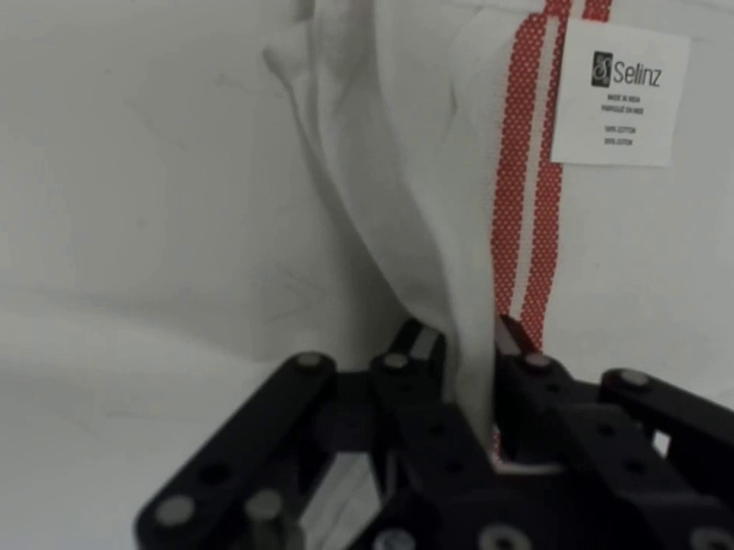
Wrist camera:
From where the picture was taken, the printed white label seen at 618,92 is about 0.181 m away.
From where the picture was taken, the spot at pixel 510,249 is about 0.174 m away.
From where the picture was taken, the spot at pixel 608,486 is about 0.086 m away.
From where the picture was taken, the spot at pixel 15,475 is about 0.127 m away.
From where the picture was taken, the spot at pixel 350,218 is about 0.151 m away.
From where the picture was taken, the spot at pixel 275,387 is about 0.117 m away.
